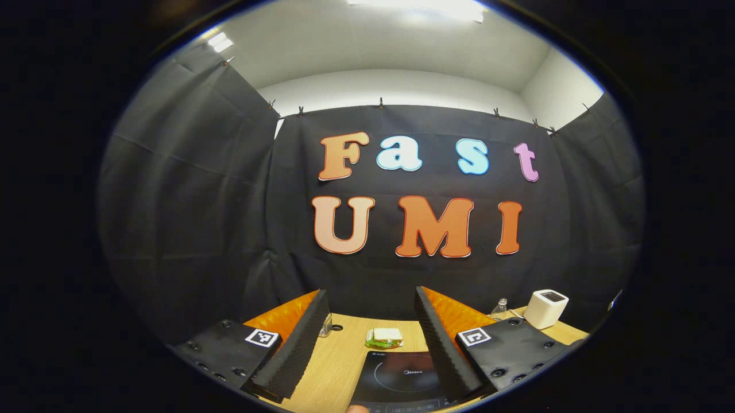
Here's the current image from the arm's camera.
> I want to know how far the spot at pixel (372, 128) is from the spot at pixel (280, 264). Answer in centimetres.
~98.9 cm
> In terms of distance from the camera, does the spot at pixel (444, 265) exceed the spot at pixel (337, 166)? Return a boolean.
false
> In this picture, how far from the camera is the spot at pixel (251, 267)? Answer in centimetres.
~71.7 cm
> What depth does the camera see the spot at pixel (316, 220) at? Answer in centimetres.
~90.1 cm
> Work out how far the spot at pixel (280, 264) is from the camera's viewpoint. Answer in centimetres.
~86.2 cm
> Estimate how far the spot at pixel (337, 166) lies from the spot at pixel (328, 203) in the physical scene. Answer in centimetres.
~22.8 cm
